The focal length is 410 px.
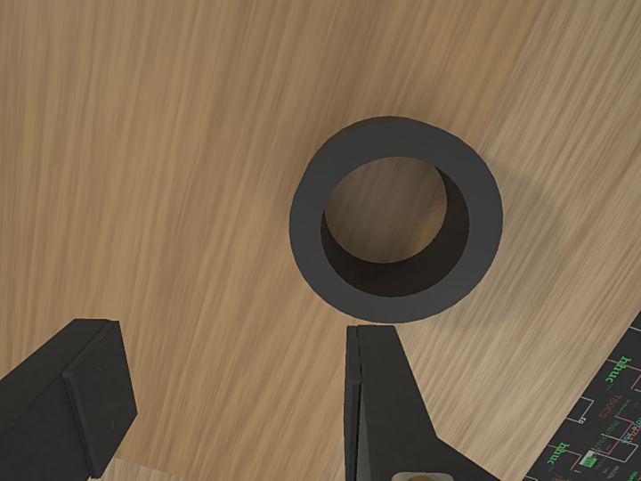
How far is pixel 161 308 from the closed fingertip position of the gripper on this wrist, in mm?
228

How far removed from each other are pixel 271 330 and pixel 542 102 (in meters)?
0.221

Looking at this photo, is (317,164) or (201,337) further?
(201,337)

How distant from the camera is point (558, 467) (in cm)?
133.5

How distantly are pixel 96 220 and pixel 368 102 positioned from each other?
0.189 metres

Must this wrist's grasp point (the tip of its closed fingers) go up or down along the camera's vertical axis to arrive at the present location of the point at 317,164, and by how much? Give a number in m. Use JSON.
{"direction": "up", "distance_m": 0.064}

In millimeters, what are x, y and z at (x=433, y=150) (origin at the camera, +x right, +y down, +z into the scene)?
(54, -43, 197)

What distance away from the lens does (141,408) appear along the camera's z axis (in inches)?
12.61

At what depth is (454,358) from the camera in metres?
0.292

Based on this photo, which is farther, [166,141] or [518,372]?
[518,372]

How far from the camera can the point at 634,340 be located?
45.97 inches

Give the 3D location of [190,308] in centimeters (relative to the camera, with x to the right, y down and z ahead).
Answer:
(-9.1, 4.8, 28.8)

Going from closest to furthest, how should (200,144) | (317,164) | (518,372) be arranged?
1. (317,164)
2. (200,144)
3. (518,372)

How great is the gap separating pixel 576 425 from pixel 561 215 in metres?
1.345

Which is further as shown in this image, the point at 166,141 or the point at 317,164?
the point at 166,141

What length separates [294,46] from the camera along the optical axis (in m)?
0.229

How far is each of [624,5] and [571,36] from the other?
0.028 m

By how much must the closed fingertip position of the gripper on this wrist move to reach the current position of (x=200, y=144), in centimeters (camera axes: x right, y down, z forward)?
(-5.6, -8.4, 16.6)

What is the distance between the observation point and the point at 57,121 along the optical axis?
0.249m

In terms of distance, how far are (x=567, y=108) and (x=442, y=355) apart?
0.175 metres

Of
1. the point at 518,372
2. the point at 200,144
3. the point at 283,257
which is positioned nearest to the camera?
the point at 200,144

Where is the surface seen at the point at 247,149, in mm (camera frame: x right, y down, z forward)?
(-44, -55, 249)

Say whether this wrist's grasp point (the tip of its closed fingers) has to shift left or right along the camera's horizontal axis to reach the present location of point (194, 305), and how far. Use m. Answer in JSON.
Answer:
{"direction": "left", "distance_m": 0.071}

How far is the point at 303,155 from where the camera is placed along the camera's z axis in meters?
0.248

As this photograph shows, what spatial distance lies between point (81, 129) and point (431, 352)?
10.64 inches

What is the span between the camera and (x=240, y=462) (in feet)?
1.097

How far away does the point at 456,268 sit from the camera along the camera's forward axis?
0.217 metres
